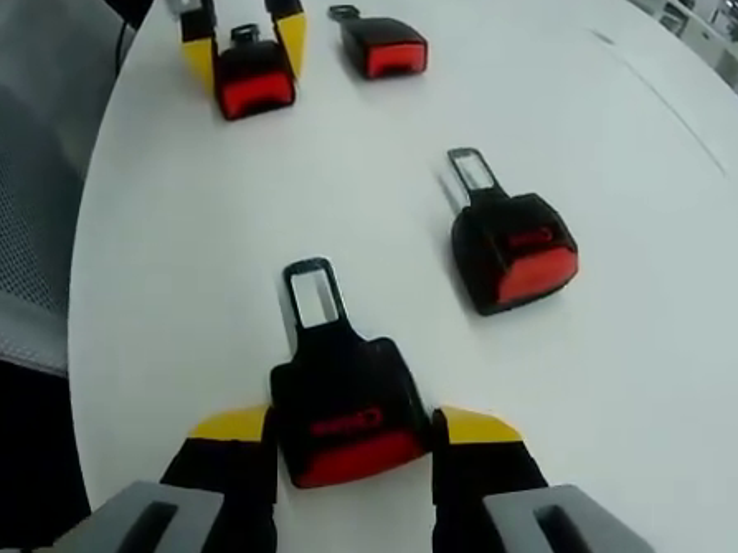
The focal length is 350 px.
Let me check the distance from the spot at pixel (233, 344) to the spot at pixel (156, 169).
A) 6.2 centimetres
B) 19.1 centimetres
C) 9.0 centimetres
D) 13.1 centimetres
D) 13.1 centimetres
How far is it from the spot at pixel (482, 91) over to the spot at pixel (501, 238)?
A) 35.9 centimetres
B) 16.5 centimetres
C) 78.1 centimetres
B) 16.5 centimetres
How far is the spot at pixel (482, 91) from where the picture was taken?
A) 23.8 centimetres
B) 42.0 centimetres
A) 23.8 centimetres
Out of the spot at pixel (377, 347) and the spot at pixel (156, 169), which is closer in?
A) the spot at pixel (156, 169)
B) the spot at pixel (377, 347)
B) the spot at pixel (377, 347)
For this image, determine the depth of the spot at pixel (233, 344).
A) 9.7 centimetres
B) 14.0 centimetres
B) 14.0 centimetres
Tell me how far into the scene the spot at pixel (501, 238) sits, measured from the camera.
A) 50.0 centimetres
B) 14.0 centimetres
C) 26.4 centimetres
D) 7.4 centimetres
B) 14.0 centimetres
